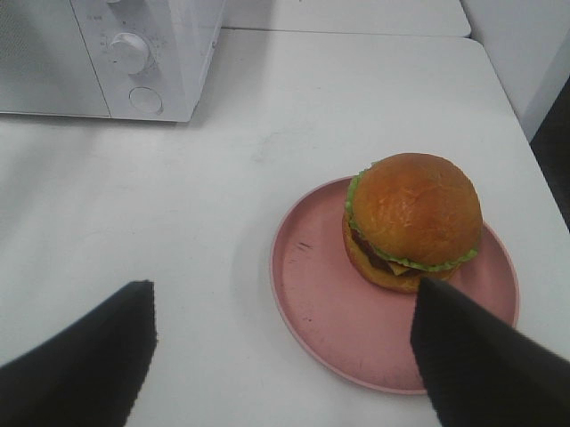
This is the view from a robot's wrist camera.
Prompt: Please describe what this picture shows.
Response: A burger sits toward the edge of a round pink plate on a white surface, with a grey object with round knob-like parts behind it and dark gripper fingers at the bottom.

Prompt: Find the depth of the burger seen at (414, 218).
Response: The burger seen at (414, 218) appears at a camera distance of 0.312 metres.

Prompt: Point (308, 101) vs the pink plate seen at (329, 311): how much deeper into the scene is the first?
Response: The difference in camera distance, point (308, 101) minus the pink plate seen at (329, 311), is 0.187 metres.

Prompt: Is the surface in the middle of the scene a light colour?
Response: Yes, the surface is white.

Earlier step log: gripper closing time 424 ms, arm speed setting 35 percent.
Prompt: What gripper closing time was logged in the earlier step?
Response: 424 ms

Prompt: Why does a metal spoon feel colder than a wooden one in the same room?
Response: Metal conducts heat away from your hand faster than wood does.

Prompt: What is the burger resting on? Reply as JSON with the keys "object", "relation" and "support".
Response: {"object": "burger", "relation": "on", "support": "pink plate"}

